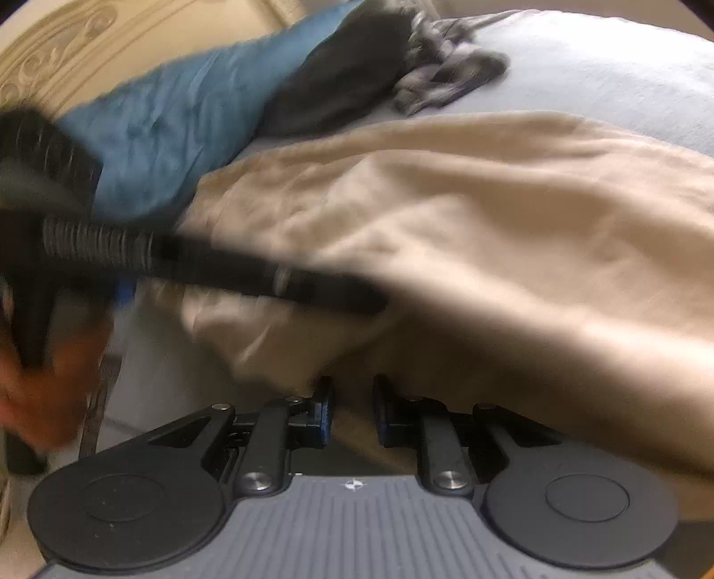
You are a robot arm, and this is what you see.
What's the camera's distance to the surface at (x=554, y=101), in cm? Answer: Its depth is about 24.8 cm.
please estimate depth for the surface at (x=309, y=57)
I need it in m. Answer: It's 0.492 m away.
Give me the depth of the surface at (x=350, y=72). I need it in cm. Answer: About 40.5 cm from the camera.
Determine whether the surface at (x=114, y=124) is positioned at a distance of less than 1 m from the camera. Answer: Yep
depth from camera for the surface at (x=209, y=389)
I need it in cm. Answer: Estimated at 23.0 cm.
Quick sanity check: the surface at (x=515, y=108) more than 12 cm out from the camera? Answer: Yep
